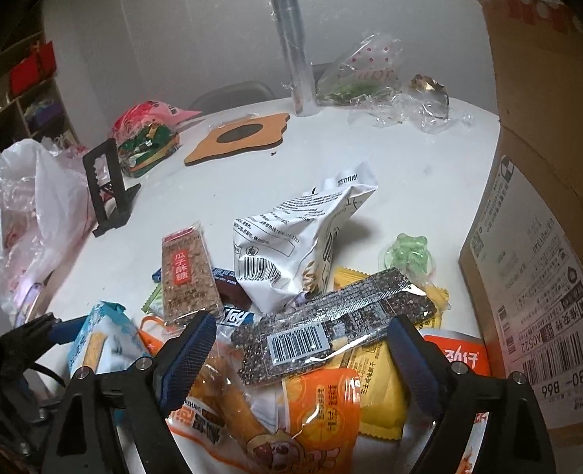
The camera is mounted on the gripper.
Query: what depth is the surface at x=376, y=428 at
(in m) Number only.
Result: 0.087
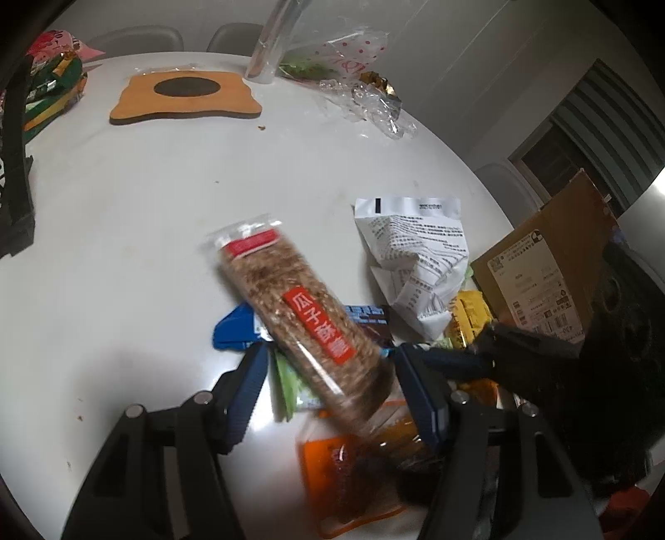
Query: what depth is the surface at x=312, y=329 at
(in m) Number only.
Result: 0.119
